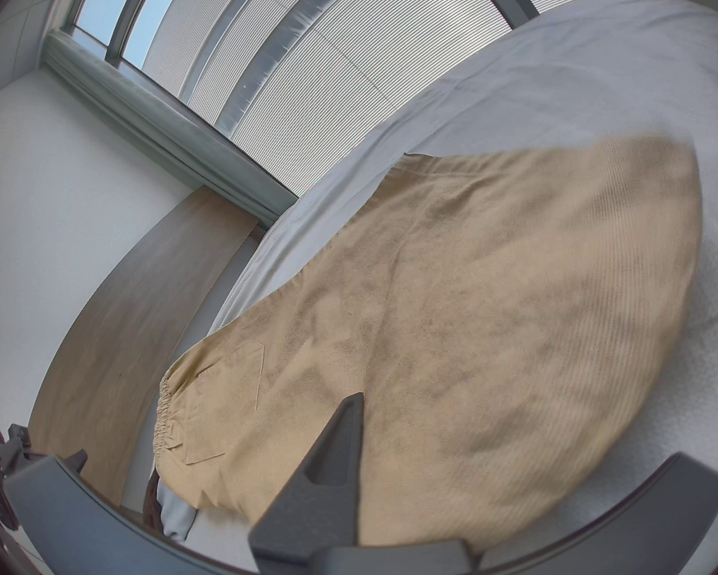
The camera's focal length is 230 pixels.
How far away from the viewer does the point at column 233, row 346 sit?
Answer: The camera sees the point at column 233, row 346 at a depth of 27.0cm.
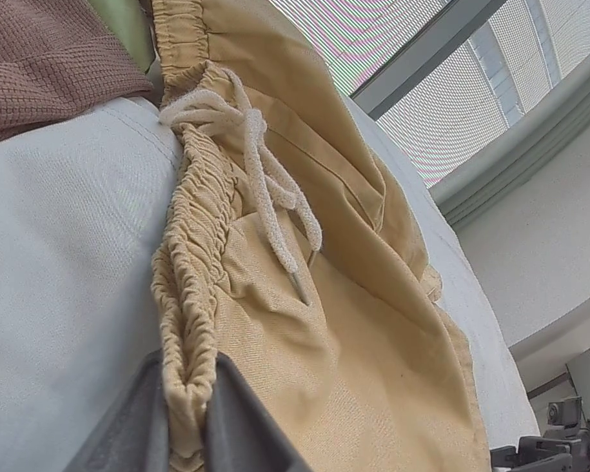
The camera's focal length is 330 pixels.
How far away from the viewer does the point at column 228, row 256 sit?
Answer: The camera sees the point at column 228, row 256 at a depth of 11.8cm.
